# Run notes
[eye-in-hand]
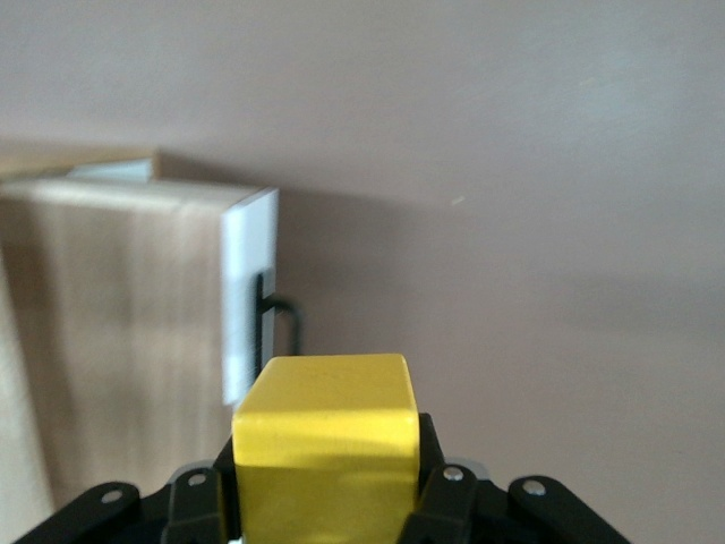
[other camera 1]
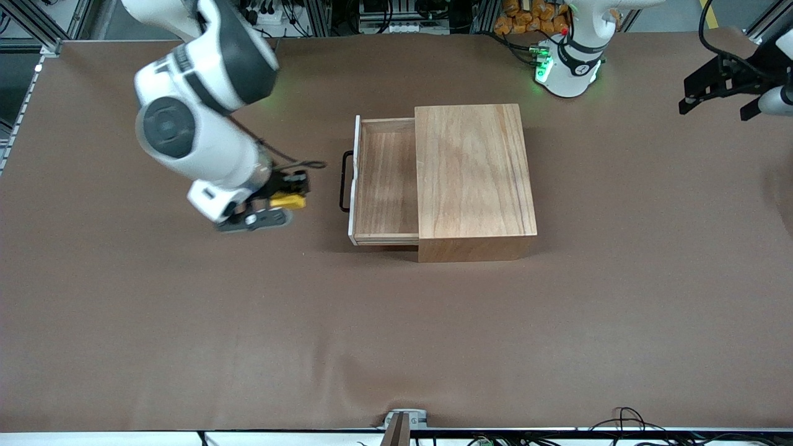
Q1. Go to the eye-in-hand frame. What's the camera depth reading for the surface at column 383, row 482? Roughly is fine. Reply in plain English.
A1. Roughly 11 centimetres.

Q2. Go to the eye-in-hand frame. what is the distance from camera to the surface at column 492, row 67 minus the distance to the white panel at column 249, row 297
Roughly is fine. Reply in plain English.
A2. The gap is 8 centimetres.

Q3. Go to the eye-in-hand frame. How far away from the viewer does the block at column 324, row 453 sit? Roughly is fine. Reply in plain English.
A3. 11 centimetres, roughly.

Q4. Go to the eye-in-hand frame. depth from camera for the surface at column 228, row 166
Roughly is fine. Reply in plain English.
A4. 45 centimetres or so.

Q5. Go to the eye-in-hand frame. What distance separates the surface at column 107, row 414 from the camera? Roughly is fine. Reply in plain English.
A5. 41 centimetres from the camera.

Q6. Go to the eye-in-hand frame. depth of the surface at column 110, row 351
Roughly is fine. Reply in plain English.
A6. It's about 38 centimetres away.

